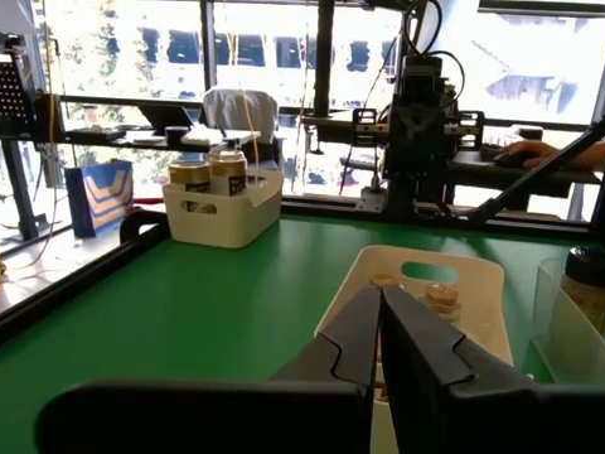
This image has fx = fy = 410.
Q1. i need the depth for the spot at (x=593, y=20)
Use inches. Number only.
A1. 103.9

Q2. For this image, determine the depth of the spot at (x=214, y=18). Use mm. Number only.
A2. 3298

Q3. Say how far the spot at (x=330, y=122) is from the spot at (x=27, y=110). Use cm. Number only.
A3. 191.2

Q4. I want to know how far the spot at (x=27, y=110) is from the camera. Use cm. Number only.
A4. 227.9

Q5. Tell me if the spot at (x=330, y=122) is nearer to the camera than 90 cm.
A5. no

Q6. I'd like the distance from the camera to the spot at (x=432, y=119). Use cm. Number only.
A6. 52.6

